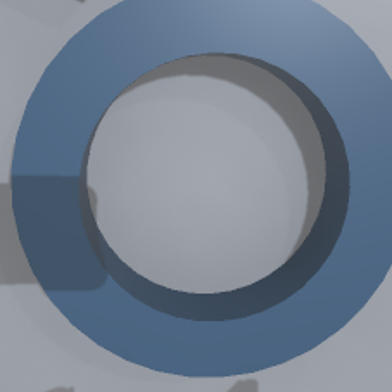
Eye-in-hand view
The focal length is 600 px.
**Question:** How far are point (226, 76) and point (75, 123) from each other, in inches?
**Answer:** 2.0 in.

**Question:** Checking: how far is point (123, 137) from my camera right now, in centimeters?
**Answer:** 18.8 cm.

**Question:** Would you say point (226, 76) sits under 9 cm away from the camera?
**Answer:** Nope.

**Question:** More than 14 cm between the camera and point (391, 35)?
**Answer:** Yep.

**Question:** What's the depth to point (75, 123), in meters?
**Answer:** 0.163 m.

